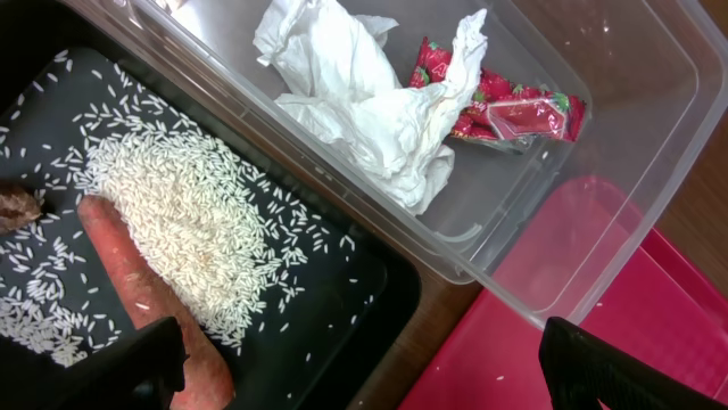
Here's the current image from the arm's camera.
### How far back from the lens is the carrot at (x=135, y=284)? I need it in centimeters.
~21.3 centimeters

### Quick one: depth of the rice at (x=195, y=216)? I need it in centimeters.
~23.5 centimeters

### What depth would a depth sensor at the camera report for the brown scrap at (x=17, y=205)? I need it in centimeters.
~20.3 centimeters

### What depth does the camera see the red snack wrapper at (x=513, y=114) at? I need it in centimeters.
~26.2 centimeters

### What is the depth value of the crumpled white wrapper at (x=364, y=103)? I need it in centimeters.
~21.3 centimeters

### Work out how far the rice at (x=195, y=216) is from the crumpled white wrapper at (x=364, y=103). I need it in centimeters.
~12.9 centimeters

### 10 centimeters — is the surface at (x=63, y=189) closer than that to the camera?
No

